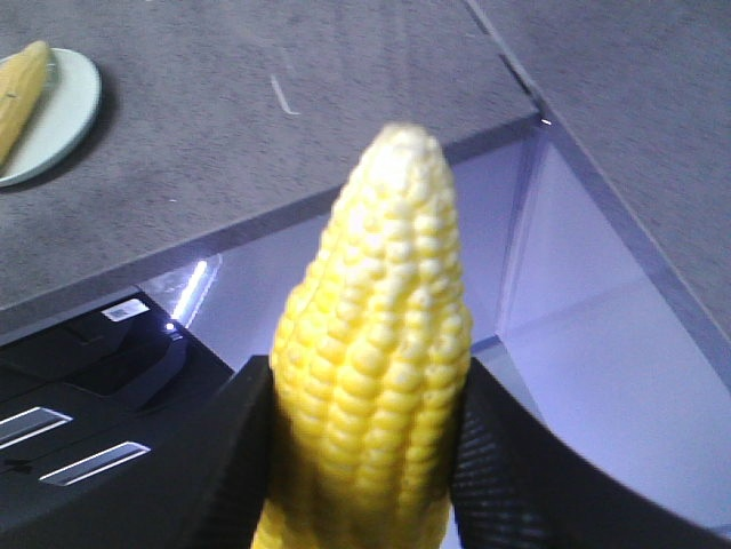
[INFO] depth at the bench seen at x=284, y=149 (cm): 58.8
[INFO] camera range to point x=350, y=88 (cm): 61.5
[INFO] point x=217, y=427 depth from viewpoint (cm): 8.6
